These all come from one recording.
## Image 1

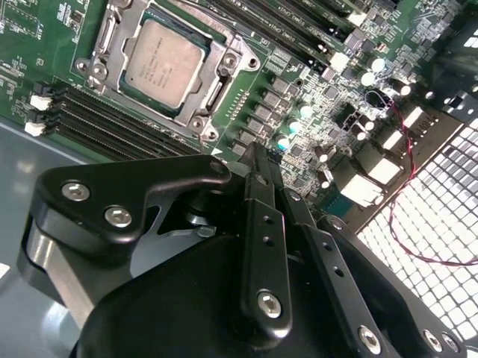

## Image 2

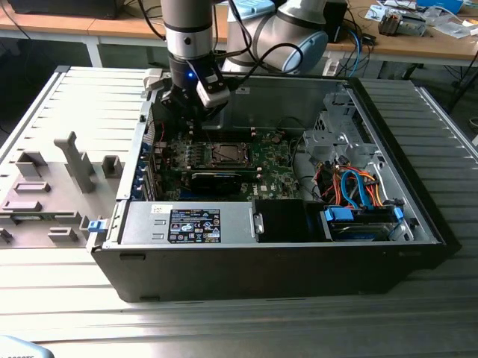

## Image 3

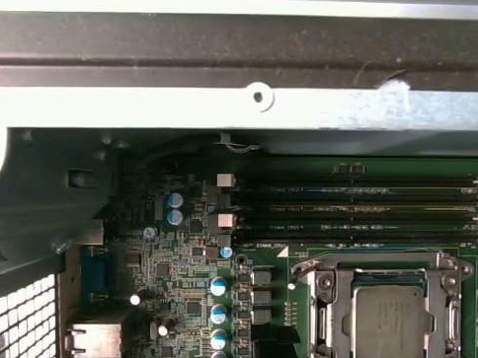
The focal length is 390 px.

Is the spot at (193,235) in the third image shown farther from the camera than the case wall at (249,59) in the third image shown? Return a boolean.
True

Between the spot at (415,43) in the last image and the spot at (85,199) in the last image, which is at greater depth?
The spot at (85,199) in the last image

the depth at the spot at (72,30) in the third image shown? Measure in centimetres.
6.4 centimetres

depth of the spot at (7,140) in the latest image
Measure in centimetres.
6.6 centimetres

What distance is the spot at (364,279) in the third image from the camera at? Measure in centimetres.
20.9 centimetres

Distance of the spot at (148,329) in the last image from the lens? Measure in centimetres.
21.1 centimetres

